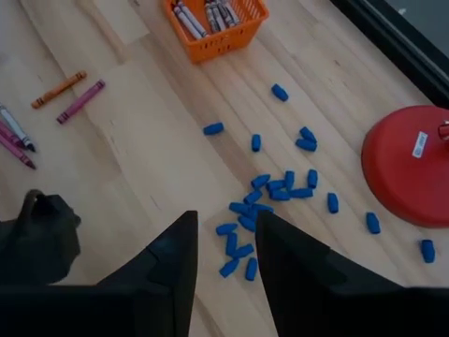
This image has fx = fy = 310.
Estimate depth: the red crayon at <6, 132>. [m]
0.385 m.
If the hand keeps moving straight where it points, how far until the fingertips are level with the magenta crayon at <79, 103>, in m?
Roughly 0.304 m ahead of the tips.
What side-to-side motion aligns the claw with the orange crayon at <51, 94>, in m?
0.203 m left, approximately.
tcp to the orange crayon at <51, 94> along the approach axis, how far
[m]
0.314 m in the pointing direction.
am i left of the magenta crayon at <79, 103>
No
Which way should I jog the tool to line it up with the red crayon at <6, 132>, left or right?
Going by the photo, left.
